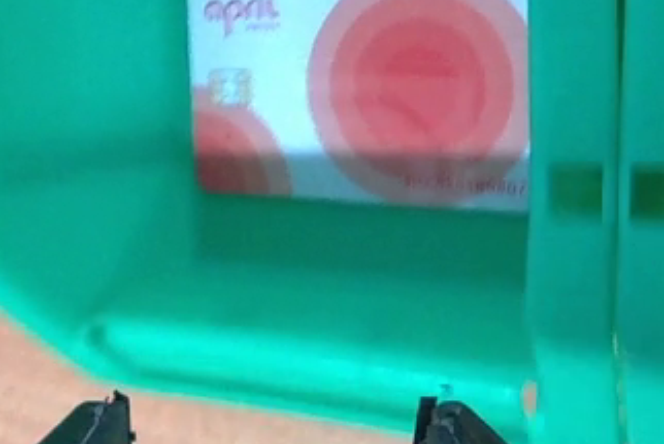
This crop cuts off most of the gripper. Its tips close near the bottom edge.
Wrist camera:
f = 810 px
The fingertips will meet the card at (376, 83) after a gripper-frame move of 24 mm to the right, 5 mm up and 105 mm forward.
